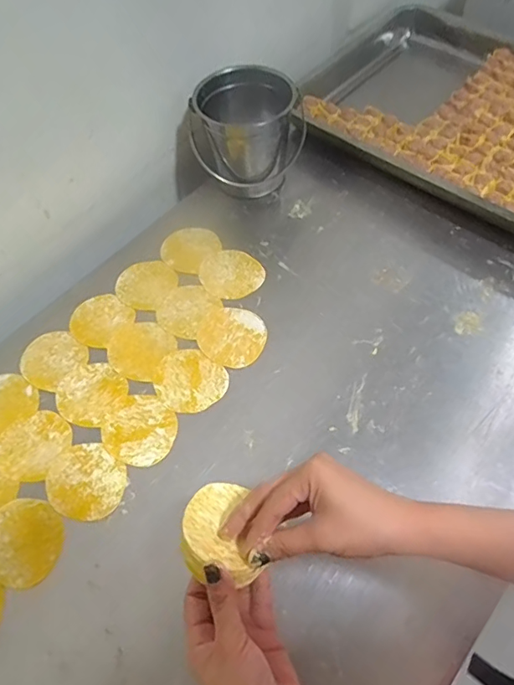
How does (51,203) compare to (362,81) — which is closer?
(51,203)

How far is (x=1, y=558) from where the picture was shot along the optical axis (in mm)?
501

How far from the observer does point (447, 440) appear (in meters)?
0.54

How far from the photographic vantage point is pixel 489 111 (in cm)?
76.0

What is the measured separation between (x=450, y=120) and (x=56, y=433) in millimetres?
699

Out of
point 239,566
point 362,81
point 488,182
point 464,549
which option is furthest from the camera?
point 362,81

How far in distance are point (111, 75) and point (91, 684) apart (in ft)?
2.32

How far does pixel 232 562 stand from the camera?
1.197 feet

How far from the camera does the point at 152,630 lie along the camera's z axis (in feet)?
1.52

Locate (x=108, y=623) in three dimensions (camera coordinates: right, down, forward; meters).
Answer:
(-0.138, 0.261, 0.468)

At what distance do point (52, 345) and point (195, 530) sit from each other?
0.35 m

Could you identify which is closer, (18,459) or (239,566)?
(239,566)

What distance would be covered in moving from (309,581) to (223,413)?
19.4cm

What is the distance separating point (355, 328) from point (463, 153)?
325mm

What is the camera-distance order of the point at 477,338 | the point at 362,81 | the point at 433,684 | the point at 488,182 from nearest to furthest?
the point at 433,684
the point at 477,338
the point at 488,182
the point at 362,81

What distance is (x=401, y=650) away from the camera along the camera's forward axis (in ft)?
1.47

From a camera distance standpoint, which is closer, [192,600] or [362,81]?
[192,600]

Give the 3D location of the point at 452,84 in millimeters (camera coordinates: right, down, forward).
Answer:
(363, -478, 937)

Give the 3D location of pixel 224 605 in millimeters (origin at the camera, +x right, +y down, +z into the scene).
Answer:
(-22, 179, 345)

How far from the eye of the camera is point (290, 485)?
1.150 ft

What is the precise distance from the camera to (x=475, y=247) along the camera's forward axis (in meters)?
0.68

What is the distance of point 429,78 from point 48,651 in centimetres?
106.1

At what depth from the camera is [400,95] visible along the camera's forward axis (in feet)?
3.37
